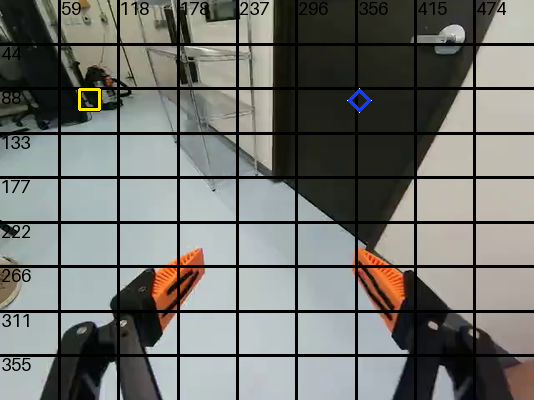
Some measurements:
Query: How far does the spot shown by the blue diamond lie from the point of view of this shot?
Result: Roughly 883 mm.
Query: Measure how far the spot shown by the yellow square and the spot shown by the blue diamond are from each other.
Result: Roughly 4273 mm.
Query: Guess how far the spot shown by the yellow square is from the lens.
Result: Roughly 3145 mm.
